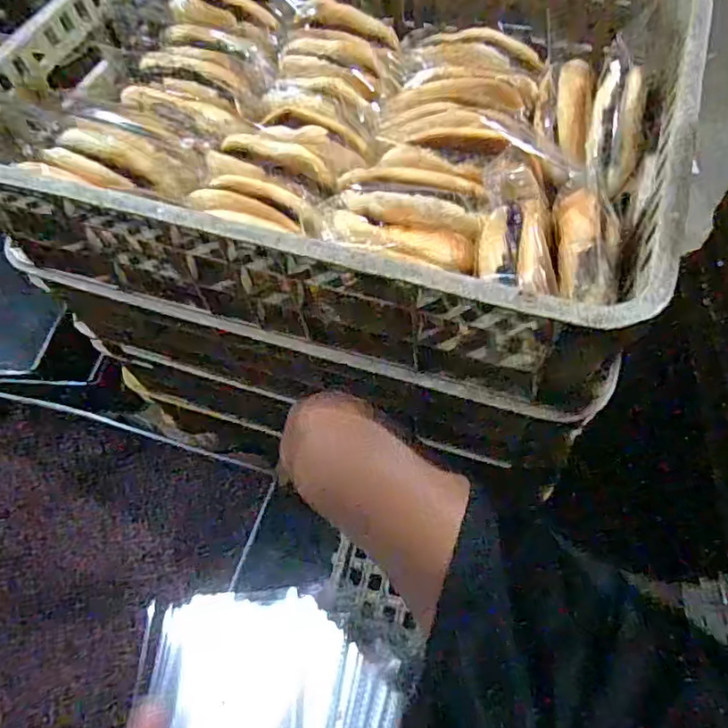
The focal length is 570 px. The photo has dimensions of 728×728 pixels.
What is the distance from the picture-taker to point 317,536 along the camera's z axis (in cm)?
51.8

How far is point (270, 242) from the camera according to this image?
0.402 m

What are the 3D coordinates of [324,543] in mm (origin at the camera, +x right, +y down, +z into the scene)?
(-35, 160, 513)

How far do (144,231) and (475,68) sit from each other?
0.353 m

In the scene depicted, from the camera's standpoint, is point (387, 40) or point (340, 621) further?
point (387, 40)

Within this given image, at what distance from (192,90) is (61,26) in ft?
0.436

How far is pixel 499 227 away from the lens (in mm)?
454

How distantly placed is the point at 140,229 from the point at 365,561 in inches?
13.03

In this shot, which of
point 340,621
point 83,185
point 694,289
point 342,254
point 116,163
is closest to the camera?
point 342,254

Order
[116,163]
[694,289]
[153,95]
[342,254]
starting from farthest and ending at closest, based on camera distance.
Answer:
[694,289] > [153,95] > [116,163] > [342,254]

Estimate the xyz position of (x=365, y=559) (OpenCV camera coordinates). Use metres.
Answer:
(0.002, 0.172, 0.504)

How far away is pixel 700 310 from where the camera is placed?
70.3 centimetres

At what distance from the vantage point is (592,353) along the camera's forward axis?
45.8 cm

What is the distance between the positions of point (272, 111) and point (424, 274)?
304 mm

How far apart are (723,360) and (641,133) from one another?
0.310 m

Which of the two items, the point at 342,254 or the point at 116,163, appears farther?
the point at 116,163

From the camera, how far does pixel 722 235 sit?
0.688m

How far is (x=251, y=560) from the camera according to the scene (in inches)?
20.74

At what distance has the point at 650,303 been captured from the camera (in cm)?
34.8

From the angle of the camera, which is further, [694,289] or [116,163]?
[694,289]

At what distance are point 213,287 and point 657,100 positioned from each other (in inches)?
16.70

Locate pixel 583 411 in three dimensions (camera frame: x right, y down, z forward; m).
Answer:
(0.177, 0.038, 0.457)

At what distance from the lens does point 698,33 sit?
475 mm
